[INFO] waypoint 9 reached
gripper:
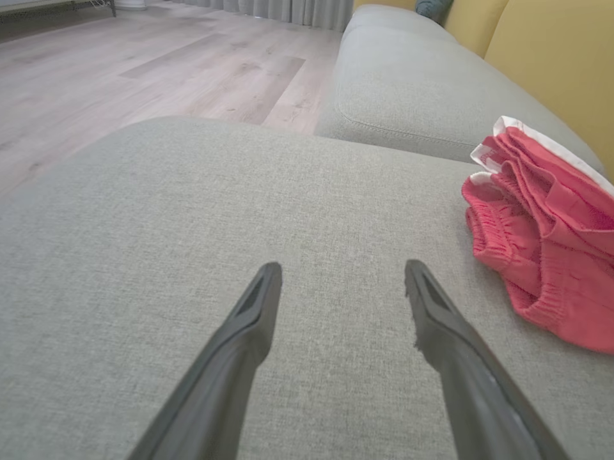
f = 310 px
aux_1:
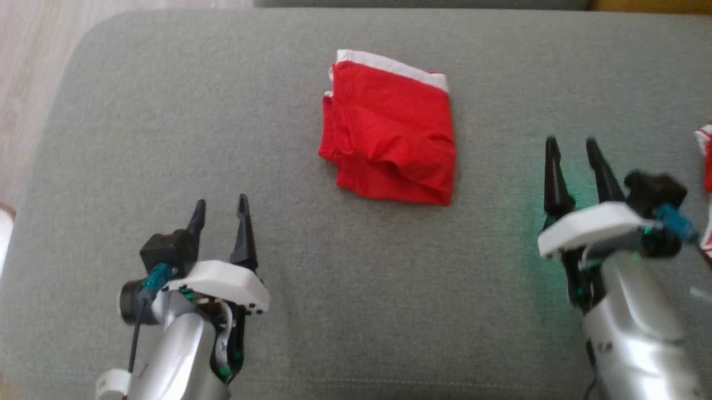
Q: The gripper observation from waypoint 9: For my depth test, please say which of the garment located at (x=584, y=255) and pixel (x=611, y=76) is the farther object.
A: pixel (x=611, y=76)
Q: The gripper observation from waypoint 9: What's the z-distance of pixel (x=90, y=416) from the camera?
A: roughly 13.6 cm
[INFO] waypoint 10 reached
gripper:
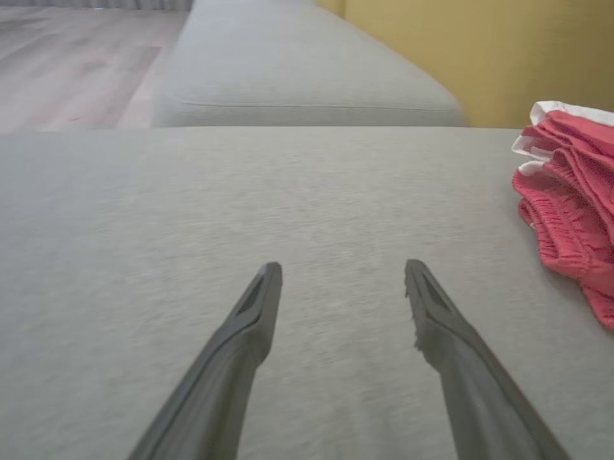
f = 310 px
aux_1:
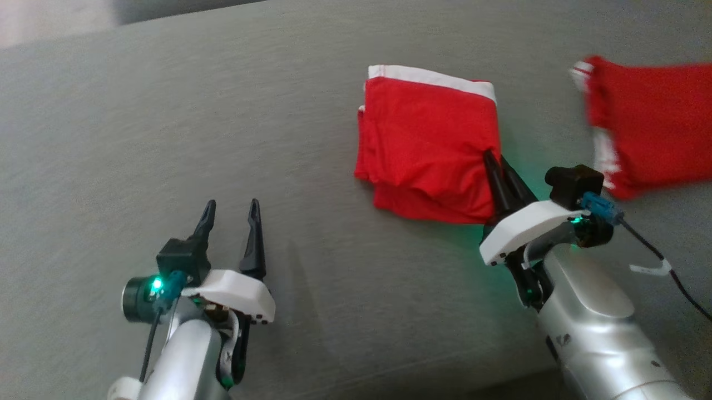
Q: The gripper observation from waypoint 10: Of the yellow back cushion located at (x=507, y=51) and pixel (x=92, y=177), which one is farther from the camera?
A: the yellow back cushion located at (x=507, y=51)
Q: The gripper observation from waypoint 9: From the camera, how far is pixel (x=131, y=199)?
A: roughly 25.0 cm
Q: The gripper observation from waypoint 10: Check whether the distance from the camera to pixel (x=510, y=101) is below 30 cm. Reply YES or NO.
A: NO
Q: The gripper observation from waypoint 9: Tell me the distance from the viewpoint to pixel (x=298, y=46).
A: roughly 244.3 cm
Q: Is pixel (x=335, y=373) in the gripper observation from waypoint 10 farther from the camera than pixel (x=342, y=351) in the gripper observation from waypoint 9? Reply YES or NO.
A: NO
